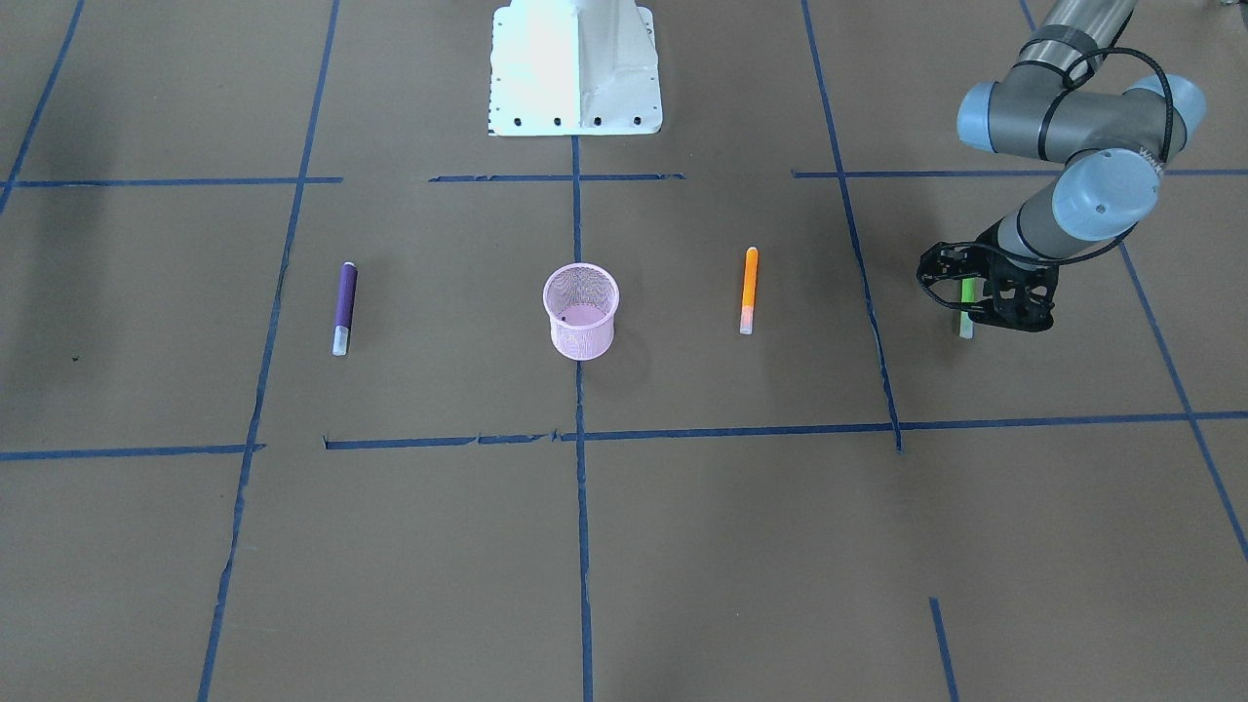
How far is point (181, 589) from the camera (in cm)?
74.4
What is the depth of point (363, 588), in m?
0.753
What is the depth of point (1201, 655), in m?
0.760
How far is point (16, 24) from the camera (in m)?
1.065
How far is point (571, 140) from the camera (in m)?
1.021
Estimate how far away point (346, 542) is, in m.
0.775
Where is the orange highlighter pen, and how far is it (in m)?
(750, 291), 0.921 m
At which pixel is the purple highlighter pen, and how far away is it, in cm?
(348, 280), 89.9 cm
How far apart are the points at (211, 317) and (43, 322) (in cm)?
20.5
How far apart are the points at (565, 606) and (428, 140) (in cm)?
69.8
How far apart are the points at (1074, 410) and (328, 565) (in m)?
0.944
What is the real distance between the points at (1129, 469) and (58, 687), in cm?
124.8
